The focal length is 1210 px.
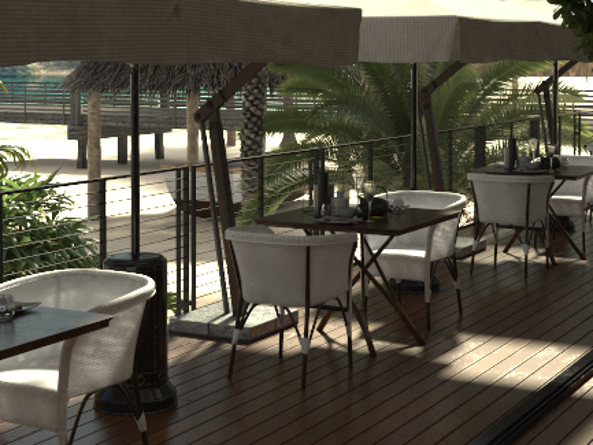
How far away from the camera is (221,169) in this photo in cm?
754

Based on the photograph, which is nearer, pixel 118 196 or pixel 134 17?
pixel 134 17

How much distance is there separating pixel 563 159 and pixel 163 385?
5.27 m

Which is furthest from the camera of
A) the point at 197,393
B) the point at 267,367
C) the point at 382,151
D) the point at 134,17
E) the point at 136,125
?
the point at 382,151

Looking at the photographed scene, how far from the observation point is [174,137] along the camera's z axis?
61.8 m

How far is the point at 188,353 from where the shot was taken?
7013mm

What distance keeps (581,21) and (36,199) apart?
12600mm

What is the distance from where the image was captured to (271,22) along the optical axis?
400 centimetres

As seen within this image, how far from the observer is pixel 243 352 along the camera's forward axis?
7.04 m

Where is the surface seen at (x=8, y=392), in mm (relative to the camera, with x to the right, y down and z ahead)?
(-1083, 633, 4703)

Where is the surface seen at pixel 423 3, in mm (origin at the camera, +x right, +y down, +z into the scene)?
(611, -1048, 5740)

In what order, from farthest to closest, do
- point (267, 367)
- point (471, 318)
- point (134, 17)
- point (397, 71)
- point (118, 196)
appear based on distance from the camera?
point (118, 196) > point (397, 71) > point (471, 318) > point (267, 367) > point (134, 17)

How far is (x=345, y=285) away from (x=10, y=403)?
7.70ft

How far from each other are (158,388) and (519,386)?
1841mm

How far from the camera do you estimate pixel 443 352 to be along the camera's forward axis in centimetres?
702

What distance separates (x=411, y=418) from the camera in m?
5.78

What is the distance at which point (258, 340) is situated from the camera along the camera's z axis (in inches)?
289

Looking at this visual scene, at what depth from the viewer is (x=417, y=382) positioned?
21.0ft

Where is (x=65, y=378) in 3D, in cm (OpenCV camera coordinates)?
(-85, 57, 457)

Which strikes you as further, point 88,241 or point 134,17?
point 88,241

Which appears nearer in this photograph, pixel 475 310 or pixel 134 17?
pixel 134 17

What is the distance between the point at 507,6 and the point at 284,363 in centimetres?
244

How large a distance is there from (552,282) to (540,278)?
176 millimetres
